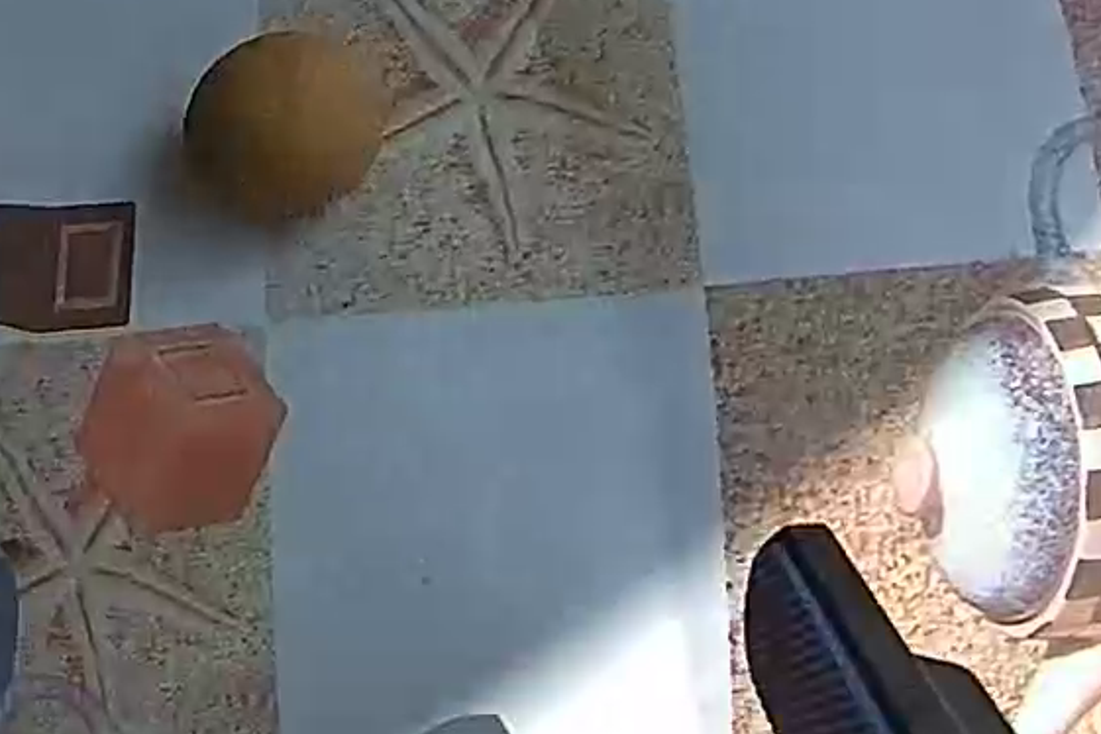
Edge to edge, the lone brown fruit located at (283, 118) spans 29 millimetres.
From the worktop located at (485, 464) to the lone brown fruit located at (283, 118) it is 55 millimetres.
